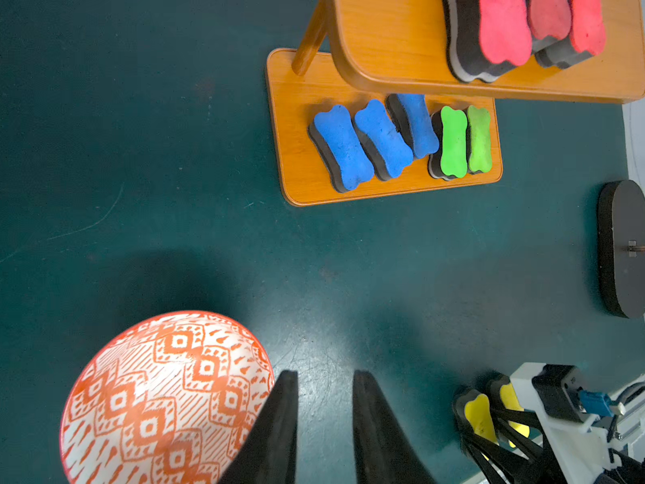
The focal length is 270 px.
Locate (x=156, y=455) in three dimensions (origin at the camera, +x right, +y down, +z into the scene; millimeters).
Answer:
(-112, 135, 189)

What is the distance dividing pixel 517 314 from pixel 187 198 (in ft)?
1.371

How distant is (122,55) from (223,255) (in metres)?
0.160

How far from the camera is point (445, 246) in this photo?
12.52 inches

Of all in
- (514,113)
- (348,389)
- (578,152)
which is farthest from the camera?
(578,152)

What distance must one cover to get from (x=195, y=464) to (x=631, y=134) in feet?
2.596

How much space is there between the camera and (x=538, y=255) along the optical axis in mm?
382

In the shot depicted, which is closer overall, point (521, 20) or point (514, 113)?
point (521, 20)

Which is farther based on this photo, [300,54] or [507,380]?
[507,380]

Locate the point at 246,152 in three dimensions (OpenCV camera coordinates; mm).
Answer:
(-66, -74, 237)

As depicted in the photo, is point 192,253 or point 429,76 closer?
point 429,76

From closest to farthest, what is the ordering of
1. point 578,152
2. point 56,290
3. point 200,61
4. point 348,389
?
point 56,290 < point 200,61 < point 348,389 < point 578,152

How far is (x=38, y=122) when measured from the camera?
18.6cm

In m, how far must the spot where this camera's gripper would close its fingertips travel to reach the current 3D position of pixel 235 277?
0.157

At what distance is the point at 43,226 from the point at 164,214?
0.072 m

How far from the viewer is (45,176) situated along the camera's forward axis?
18.8 cm

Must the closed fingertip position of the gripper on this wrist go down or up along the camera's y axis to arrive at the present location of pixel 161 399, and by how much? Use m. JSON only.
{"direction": "down", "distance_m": 0.060}

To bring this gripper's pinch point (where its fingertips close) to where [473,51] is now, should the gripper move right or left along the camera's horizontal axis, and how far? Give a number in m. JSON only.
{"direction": "right", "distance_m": 0.071}

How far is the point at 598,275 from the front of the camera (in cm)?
43.8

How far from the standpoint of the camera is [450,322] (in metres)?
0.320

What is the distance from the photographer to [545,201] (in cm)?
38.9

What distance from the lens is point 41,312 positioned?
18.8 centimetres

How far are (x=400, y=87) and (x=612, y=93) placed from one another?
19.7 centimetres

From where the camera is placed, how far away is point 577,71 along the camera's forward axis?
18.2 centimetres

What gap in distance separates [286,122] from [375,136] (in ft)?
0.275

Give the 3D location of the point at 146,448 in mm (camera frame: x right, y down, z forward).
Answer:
(-119, 131, 189)

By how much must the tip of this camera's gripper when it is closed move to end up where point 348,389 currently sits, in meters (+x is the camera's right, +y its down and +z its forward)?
(0.024, 0.088, 0.174)
